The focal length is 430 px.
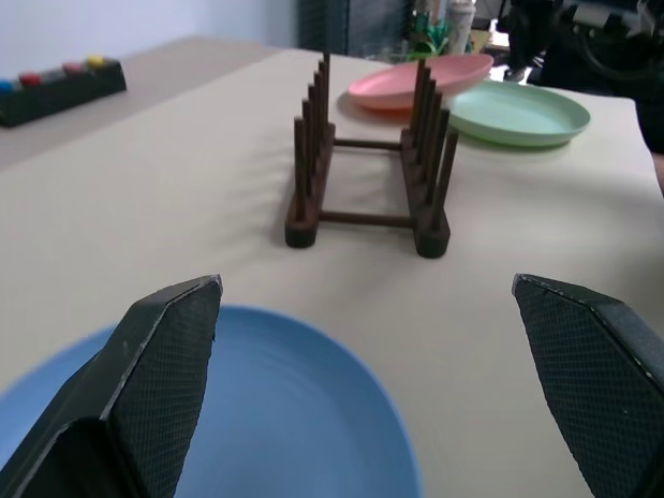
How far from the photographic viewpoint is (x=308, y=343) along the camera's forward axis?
233 millimetres

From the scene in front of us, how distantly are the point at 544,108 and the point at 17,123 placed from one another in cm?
69.3

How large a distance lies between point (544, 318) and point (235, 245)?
0.910 feet

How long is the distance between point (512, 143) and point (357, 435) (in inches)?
16.09

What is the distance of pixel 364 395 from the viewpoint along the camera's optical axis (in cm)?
21.1

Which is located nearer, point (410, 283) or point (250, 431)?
point (250, 431)

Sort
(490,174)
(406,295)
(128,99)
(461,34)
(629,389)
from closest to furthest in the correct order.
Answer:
(629,389), (406,295), (490,174), (128,99), (461,34)

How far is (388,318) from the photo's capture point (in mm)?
277

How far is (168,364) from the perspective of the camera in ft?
0.234

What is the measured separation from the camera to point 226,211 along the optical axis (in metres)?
0.373

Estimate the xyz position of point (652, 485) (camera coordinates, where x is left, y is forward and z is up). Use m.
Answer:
(-0.048, 0.062, -0.035)

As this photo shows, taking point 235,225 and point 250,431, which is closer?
point 250,431

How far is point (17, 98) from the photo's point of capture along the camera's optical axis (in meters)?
0.505

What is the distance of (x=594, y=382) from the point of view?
0.236 ft

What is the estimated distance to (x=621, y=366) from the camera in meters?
0.066

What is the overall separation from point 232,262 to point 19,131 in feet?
1.337

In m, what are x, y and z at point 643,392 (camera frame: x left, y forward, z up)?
(-0.046, 0.061, -0.021)

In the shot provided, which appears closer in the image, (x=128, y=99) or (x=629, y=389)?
(x=629, y=389)

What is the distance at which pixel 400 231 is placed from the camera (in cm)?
35.9

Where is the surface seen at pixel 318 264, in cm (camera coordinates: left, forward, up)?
(1.0, 32.1, -1.2)

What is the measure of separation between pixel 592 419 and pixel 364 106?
1.865 ft

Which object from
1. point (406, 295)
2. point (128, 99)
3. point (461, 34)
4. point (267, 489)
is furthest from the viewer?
point (461, 34)

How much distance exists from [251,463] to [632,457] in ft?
0.553
